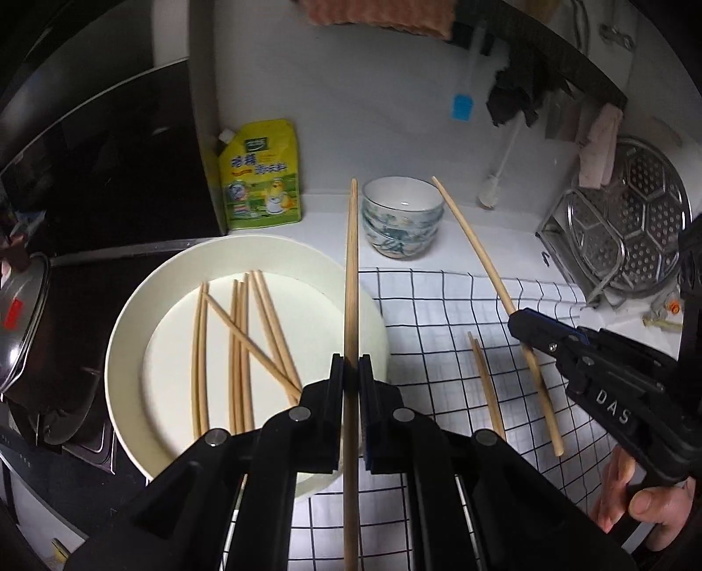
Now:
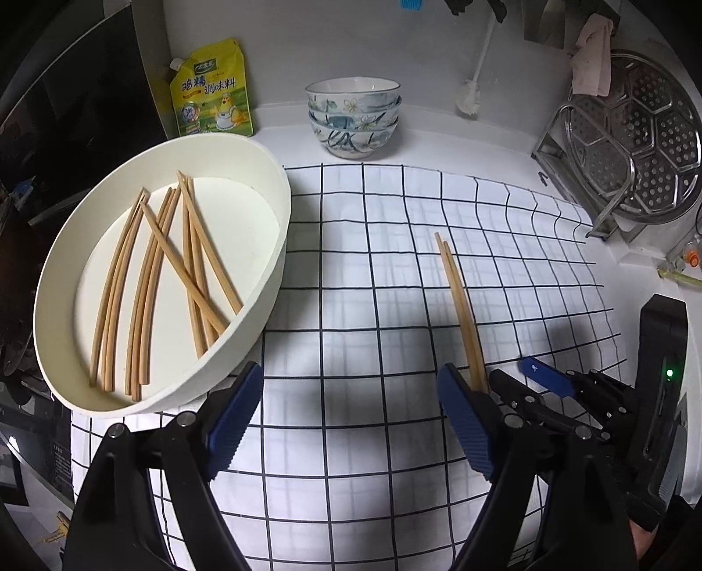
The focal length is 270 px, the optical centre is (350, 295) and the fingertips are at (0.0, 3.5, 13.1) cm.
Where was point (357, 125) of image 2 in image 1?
[410, 237]
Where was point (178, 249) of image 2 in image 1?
[263, 350]
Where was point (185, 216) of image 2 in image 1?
[264, 318]
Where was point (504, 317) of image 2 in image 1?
[517, 394]
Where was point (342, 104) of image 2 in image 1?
[400, 219]
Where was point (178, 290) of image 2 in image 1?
[274, 389]
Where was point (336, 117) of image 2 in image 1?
[394, 229]
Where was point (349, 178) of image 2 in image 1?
[401, 285]
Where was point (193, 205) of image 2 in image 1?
[270, 306]
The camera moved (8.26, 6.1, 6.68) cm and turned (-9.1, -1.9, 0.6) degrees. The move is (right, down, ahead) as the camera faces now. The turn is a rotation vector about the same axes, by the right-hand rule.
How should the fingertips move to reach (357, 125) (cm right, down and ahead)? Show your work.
In image 1: (410, 237)
Lens distortion: significant, but it mostly cancels in the depth
Without the rotation = (410, 237) rotated by (9.1, 1.9, -0.6) degrees = (422, 189)
Shift in x = 422 - 357 = 65 px
Pixels from centre = 422 - 350 = 72 px
Depth = (focal length * move right - pixels from centre * move ahead) / shift = (270 * 8.26 - 72 * 6.68) / 65 = (2230.2 - 480.96) / 65 = 1749.24 / 65 = 26.9 cm
Right of the camera: about 0.7 cm
Down from the camera: about -19.6 cm
Offset = (right, down, depth) - fingertips = (0.7, -19.6, 26.9) - (0.0, 3.5, 13.1) = (0.7, -23.1, 13.8) cm
If I closed now, would that point be between the fingertips? no
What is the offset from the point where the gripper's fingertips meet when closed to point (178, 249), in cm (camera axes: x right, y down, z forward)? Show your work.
In image 1: (263, 350)
Lens distortion: too large to triangulate
Depth by eye: about 22.0 cm
Right of the camera: about -16.7 cm
Down from the camera: about -4.4 cm
Offset = (right, down, depth) - fingertips = (-16.7, -4.4, 22.0) - (0.0, 3.5, 13.1) = (-16.7, -7.9, 8.9) cm
If I closed now, would that point be between the fingertips? no
